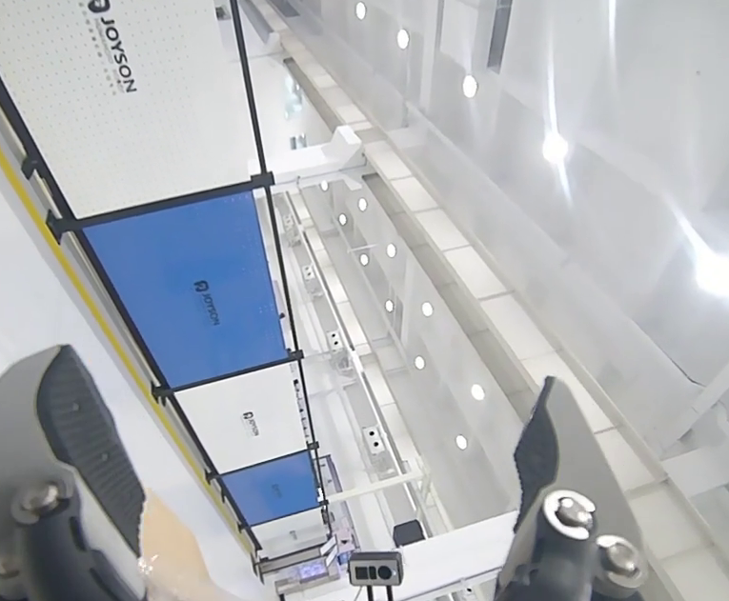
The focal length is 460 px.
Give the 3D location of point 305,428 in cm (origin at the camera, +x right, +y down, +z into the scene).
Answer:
(-53.2, 117.2, 408.0)

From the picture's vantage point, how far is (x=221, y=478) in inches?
165.00

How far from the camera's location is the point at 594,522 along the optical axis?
8.0 cm

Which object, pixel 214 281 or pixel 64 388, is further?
pixel 214 281

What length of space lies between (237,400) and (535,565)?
3715mm

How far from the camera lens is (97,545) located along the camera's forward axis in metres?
0.068

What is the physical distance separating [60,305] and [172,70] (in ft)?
3.952

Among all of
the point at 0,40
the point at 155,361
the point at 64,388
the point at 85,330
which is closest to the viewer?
the point at 64,388

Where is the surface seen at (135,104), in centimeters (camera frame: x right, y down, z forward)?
(-104.0, -90.0, 206.6)

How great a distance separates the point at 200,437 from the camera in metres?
3.716

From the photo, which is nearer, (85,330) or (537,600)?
(537,600)

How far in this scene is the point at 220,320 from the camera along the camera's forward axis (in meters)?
2.998

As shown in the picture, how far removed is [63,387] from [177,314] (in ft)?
9.819

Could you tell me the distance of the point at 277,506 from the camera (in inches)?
189.95

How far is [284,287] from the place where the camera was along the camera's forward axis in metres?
3.033

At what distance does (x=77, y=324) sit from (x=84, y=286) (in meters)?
0.284

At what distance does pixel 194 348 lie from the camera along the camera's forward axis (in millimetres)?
3076

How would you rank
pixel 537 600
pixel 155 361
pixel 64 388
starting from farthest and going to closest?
pixel 155 361, pixel 64 388, pixel 537 600

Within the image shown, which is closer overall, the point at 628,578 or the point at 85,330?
the point at 628,578

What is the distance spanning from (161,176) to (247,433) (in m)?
2.410

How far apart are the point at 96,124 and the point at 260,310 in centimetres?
143.9

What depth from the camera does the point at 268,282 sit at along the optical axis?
292.6 cm

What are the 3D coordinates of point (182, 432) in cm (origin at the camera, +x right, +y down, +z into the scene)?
(-149.9, 108.7, 354.4)
